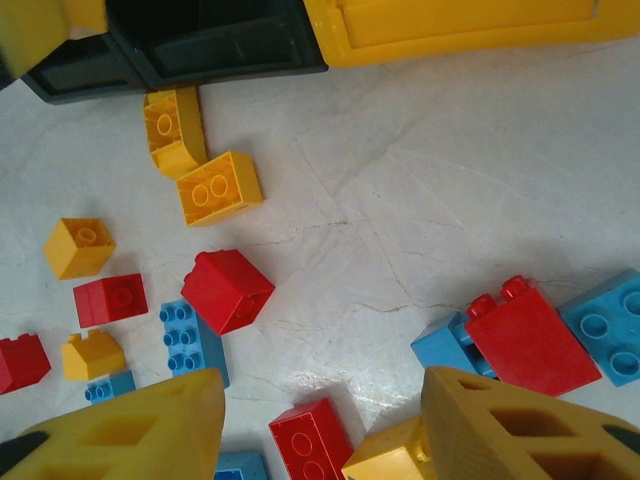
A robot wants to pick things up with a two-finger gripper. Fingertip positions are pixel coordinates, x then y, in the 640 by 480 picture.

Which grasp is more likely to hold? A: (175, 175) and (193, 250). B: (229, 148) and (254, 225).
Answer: B

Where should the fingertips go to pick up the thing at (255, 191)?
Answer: [[217, 152], [238, 233]]

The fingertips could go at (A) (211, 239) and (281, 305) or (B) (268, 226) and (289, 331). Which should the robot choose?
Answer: A

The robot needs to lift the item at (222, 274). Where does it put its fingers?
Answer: [[225, 238], [244, 336]]

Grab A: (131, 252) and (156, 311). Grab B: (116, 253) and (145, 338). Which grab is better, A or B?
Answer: B

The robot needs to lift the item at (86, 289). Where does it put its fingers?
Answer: [[119, 253], [127, 341]]

